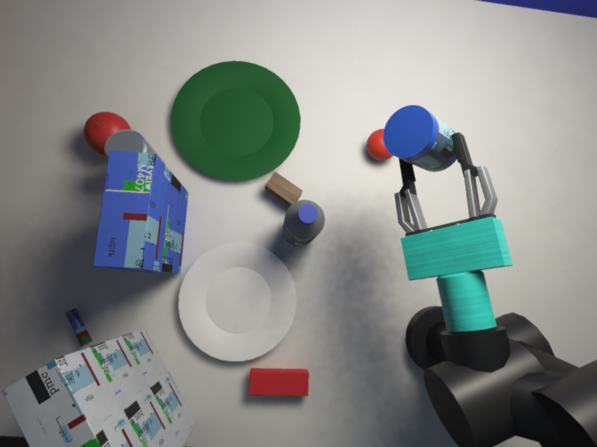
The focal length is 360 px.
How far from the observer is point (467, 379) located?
38.8cm

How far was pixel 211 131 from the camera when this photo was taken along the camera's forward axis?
715 mm

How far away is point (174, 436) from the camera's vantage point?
52.4 centimetres

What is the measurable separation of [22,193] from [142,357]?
1.279ft

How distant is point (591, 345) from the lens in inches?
27.90

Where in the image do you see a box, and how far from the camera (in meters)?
(141, 215), 0.474 meters

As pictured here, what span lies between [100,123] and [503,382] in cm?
70.3

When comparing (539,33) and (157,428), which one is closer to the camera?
(157,428)

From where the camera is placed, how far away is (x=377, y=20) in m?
0.794

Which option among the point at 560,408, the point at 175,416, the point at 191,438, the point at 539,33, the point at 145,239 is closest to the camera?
the point at 560,408

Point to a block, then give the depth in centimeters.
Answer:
(278,381), 62.3 centimeters

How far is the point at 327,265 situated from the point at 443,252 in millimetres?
284

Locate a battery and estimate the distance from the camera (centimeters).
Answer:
[78,327], 62.1 centimeters

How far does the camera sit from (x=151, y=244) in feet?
1.618

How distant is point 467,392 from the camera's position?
1.240 ft

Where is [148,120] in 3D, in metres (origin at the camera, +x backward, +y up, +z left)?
(-0.712, 0.204, 0.297)

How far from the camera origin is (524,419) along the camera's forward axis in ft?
1.193

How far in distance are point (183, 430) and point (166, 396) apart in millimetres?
58

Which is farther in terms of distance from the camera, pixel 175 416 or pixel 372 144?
pixel 372 144

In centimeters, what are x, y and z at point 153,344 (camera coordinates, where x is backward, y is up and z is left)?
(-64.1, -21.5, 25.8)
